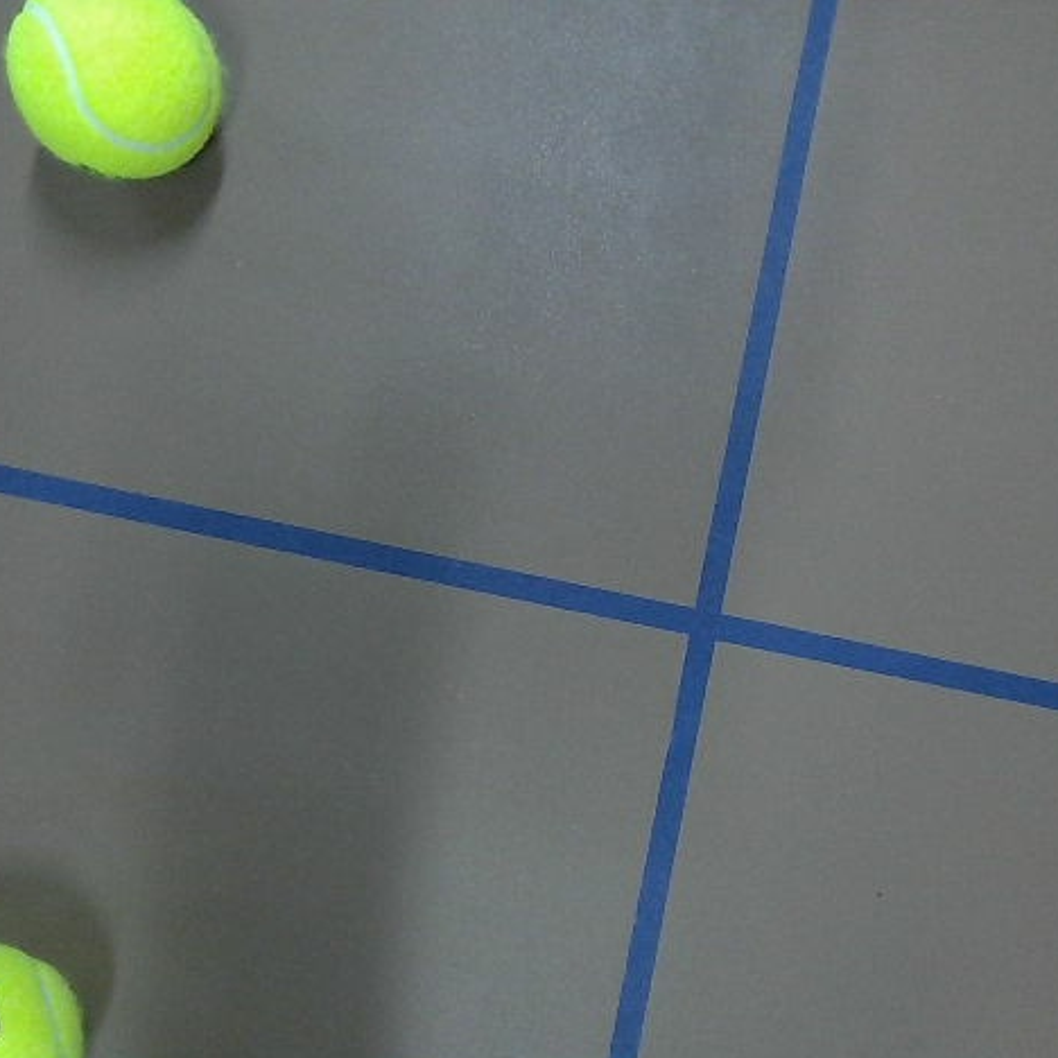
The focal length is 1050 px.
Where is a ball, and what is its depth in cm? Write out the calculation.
Location: (118, 82)
Edge pixels: (12, 88), (222, 88)
Span in the image = 222 - 12 = 210 px
Real span ≈ 6.6 cm
Depth = focal length * real span / span in the image = 1050 * 6.6 / 210 = 33.0 cm
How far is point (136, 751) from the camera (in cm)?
37.2
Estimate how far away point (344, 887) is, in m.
0.371
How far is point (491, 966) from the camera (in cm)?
37.1
